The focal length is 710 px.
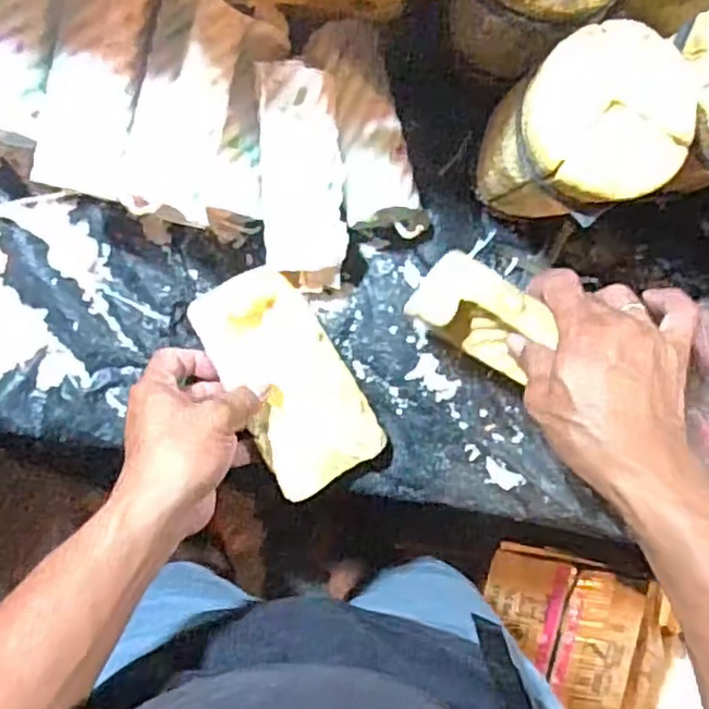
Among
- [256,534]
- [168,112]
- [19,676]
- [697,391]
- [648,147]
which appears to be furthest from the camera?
[256,534]

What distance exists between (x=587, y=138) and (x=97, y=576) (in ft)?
1.161

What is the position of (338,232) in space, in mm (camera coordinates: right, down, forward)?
(-11, -86, 505)

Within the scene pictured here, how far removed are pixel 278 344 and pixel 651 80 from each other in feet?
0.955

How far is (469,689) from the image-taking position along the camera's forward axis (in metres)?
0.420

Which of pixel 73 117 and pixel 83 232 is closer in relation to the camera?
pixel 73 117

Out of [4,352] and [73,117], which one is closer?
[73,117]

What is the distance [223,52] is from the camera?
1.505 ft

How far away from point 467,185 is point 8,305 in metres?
0.354

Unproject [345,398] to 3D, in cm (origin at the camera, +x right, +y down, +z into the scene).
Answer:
(-0.6, 3.2, 52.5)

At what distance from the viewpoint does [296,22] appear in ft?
1.657

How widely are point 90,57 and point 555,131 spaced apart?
28.5 cm

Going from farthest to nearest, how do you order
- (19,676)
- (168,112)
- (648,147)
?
(168,112), (648,147), (19,676)

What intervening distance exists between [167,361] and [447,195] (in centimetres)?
23.9

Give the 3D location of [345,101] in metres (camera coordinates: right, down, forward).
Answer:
(-0.006, -0.173, 0.495)

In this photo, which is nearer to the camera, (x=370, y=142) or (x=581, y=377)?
(x=581, y=377)

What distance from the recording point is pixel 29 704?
34.0 cm

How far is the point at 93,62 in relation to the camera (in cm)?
44.8

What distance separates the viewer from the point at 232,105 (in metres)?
0.490

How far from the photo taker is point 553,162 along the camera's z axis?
1.288ft

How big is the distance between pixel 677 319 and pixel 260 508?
90.2 centimetres

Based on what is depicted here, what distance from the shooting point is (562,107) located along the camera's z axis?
387mm

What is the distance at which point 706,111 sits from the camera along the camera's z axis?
1.295 feet
